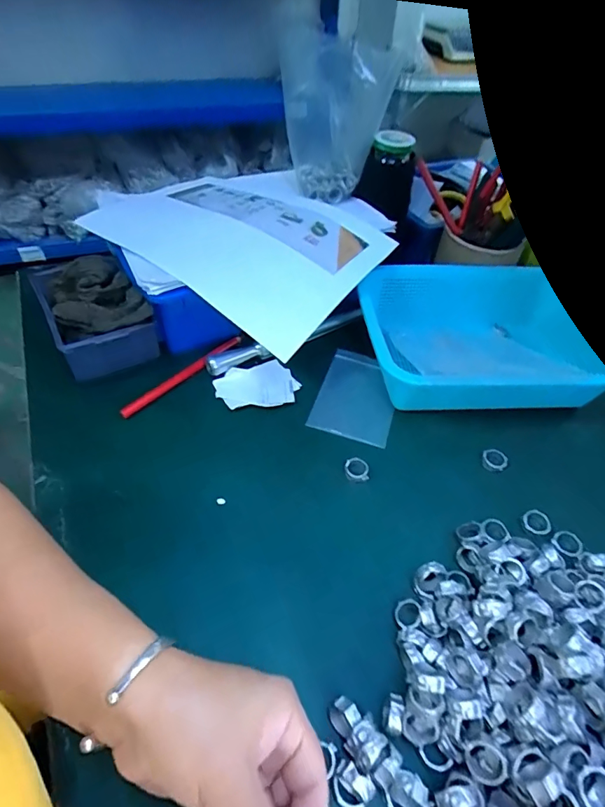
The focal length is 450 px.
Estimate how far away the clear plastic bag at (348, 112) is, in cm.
51.6
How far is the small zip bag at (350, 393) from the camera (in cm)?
47.6
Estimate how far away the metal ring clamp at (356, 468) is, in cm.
40.0
